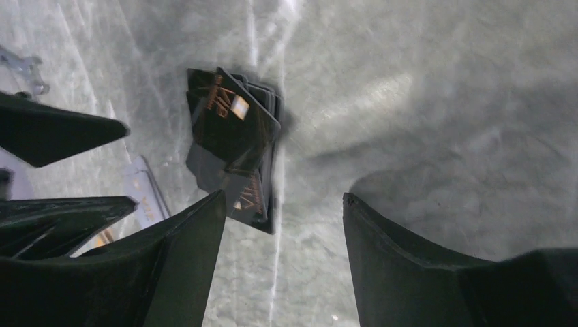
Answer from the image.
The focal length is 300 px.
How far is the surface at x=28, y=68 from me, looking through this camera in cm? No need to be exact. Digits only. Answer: 39
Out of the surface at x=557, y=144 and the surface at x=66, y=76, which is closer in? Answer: surface at x=557, y=144
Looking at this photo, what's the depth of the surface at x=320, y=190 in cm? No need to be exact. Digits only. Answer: 16
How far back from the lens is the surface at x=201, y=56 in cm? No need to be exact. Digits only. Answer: 19
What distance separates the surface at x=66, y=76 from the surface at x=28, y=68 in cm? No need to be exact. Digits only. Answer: 11
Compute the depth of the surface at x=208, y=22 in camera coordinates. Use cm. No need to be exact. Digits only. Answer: 18
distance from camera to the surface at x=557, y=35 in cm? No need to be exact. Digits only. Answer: 9
